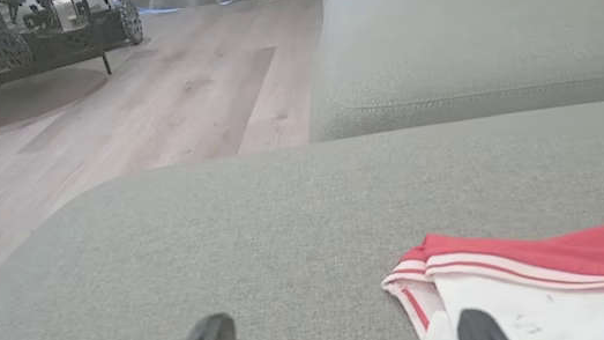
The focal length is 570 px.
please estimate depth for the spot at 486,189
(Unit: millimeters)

around 353 mm

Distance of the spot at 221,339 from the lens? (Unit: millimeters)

around 93 mm

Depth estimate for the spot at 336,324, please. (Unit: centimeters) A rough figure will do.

around 27 cm

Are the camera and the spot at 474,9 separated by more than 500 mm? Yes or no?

yes

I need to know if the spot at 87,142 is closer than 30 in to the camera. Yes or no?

no

